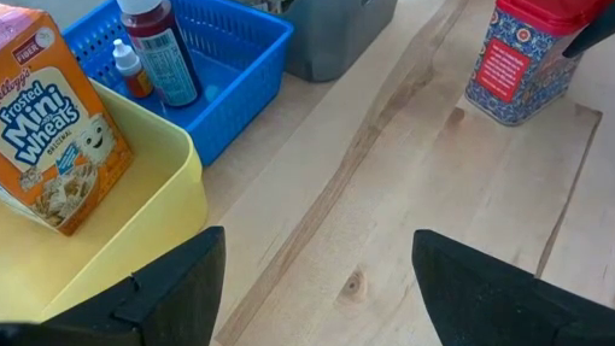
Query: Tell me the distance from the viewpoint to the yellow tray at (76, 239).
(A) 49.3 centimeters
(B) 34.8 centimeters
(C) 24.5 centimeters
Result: C
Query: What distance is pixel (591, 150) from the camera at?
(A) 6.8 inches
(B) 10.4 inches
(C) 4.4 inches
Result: B
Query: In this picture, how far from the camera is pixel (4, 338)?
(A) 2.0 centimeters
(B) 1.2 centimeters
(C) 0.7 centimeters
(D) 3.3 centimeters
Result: D
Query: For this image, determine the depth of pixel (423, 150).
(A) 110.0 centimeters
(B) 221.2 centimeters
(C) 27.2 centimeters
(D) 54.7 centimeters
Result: C
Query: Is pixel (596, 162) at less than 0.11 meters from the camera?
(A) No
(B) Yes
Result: A
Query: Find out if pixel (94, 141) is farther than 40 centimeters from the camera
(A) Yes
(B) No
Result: B
